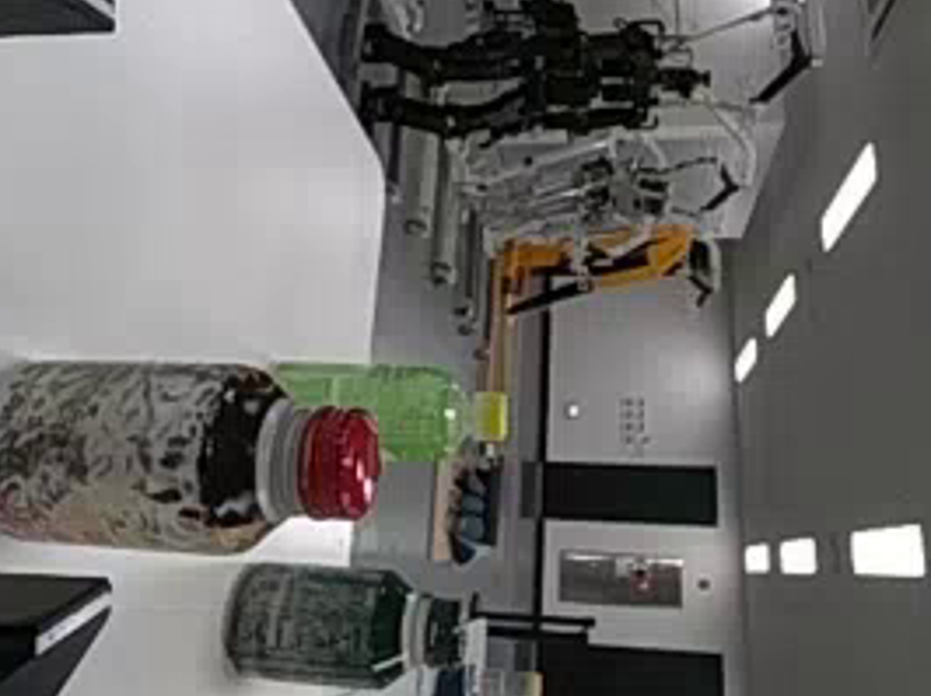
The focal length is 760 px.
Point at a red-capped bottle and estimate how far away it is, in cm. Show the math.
Position in the image: (169, 456)
Edge pixels: (175, 365), (175, 550)
Size in the image = 550 - 365 = 185 px
True size: about 6.1 cm
Distance from the camera = focal length * true size / size in the image = 760 * 6.1 / 185 = 25.1 cm
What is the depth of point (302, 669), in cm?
42.4
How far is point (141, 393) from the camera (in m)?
0.251
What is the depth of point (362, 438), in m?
0.260
